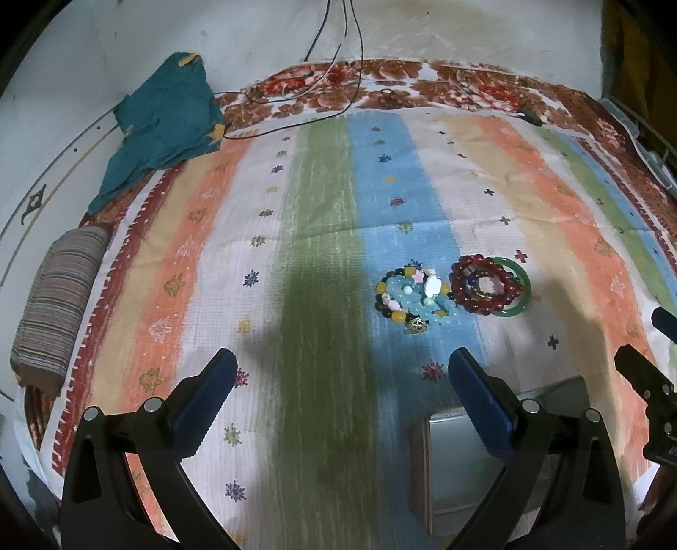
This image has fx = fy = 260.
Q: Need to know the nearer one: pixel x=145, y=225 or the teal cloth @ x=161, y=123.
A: pixel x=145, y=225
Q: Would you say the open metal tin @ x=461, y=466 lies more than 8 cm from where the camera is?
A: yep
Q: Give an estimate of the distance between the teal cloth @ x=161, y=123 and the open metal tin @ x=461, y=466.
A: 92.5 cm
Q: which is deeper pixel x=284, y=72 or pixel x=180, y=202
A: pixel x=284, y=72
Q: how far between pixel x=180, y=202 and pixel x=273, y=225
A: 24.6 cm
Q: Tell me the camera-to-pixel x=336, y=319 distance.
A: 25.5 cm
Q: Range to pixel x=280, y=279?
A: 28.7 cm
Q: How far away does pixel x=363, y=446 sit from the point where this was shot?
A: 18.3 cm
